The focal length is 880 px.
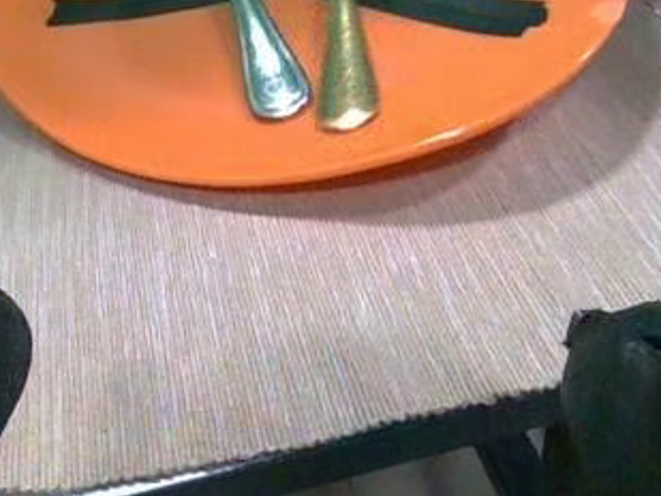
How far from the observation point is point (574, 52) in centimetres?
24.8

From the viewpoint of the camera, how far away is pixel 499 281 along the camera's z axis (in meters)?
0.219

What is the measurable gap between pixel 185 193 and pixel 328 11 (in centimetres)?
8.5

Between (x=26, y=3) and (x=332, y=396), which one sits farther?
(x=26, y=3)

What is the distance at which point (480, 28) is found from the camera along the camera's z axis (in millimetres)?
269

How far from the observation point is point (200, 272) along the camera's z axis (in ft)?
0.745

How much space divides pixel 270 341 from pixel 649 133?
0.125 m

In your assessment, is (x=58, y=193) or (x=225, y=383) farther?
(x=58, y=193)

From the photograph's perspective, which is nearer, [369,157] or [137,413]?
[137,413]

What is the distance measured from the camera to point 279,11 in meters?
0.302

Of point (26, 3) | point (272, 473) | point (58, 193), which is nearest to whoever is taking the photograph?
point (272, 473)

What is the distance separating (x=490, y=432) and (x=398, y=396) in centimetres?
2.1

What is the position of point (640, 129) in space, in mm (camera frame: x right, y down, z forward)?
(86, -33, 256)

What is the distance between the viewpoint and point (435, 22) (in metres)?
0.277

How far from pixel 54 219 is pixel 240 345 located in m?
0.077

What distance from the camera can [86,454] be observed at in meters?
0.190

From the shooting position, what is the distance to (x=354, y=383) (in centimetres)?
19.9

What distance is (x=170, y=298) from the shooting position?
0.221 m

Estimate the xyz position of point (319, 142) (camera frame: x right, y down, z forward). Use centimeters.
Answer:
(-0.4, -3.0, 25.2)

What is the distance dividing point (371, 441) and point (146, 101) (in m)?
0.142

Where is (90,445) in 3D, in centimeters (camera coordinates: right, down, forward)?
(-5.4, 4.5, 19.2)

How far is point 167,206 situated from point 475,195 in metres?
0.086

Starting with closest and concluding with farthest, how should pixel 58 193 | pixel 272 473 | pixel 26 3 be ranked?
pixel 272 473 → pixel 58 193 → pixel 26 3
